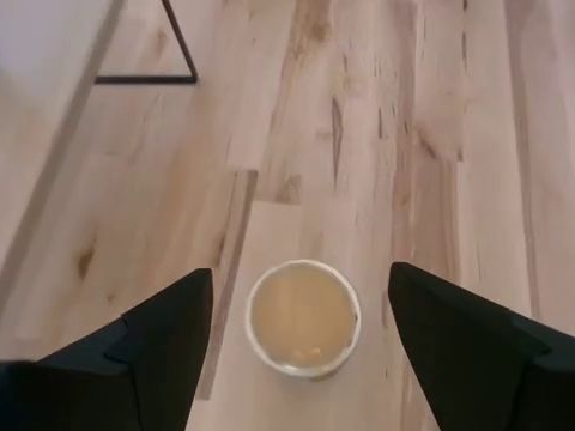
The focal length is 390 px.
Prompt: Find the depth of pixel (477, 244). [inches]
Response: roughly 12.5 inches

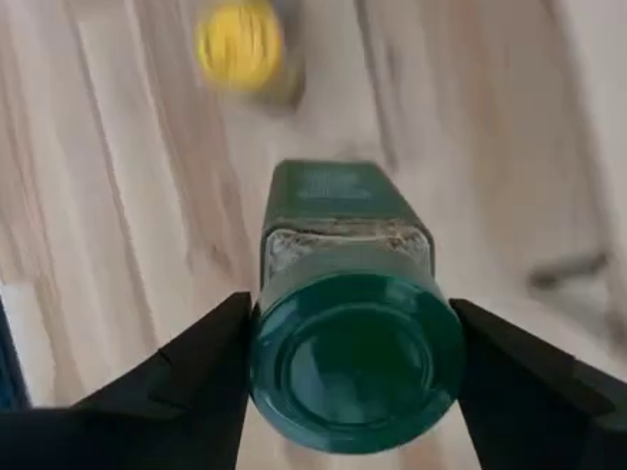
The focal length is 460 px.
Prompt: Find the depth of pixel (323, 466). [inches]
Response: roughly 15.8 inches

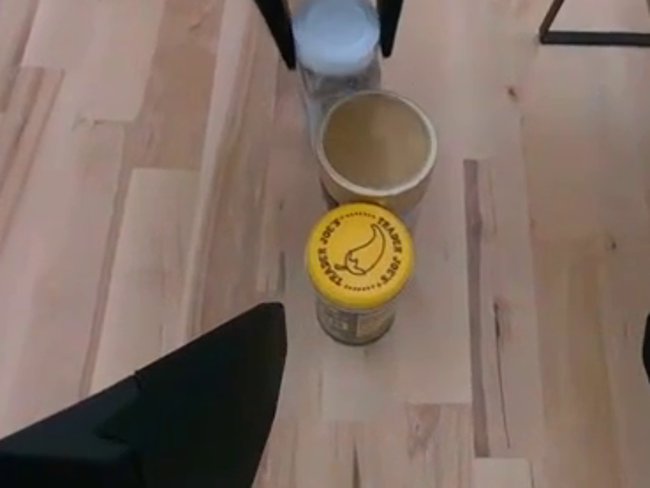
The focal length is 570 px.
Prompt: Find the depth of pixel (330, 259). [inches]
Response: roughly 10.1 inches

